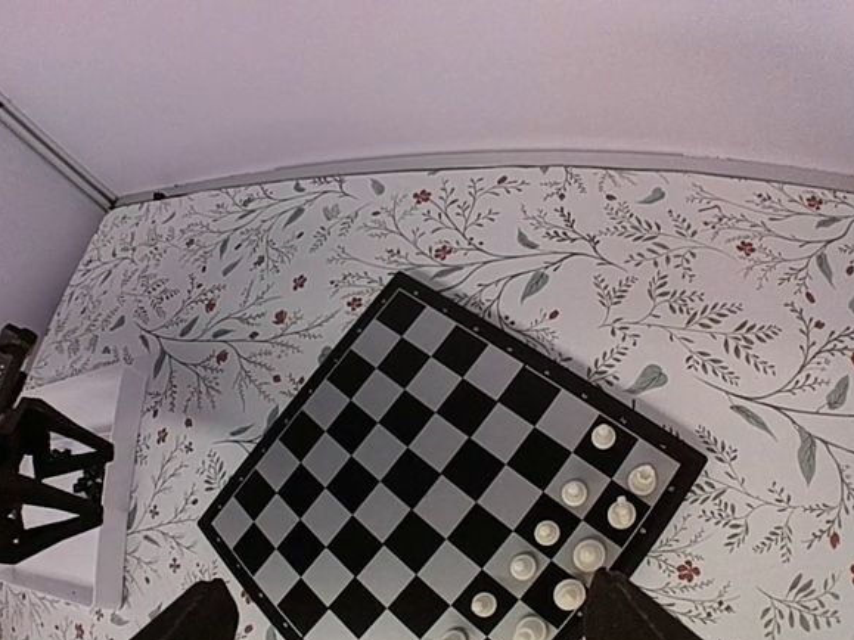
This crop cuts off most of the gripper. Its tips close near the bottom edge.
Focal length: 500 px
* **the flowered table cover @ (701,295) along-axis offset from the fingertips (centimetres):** 25.2
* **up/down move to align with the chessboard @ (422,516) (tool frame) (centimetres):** 15.3 down
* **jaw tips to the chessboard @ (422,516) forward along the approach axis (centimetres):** 18.6
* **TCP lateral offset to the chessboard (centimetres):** 1.4 right
